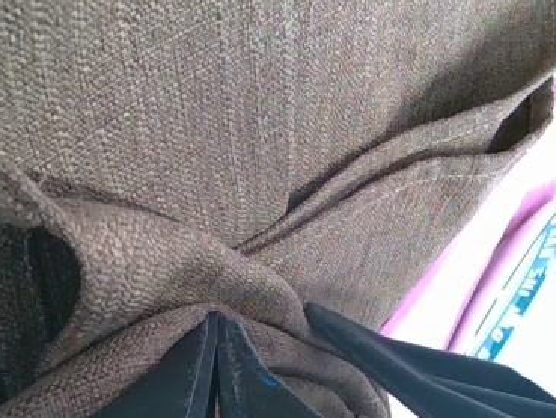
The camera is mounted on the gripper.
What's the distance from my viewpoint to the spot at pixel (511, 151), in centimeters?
~24.4 cm.
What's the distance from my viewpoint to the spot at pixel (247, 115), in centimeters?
~12.7 cm.
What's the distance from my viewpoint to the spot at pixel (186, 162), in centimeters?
~11.8 cm.
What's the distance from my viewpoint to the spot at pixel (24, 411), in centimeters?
~8.7 cm.
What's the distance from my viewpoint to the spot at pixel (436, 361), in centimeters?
~18.5 cm.
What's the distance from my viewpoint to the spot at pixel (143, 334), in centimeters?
~11.0 cm.
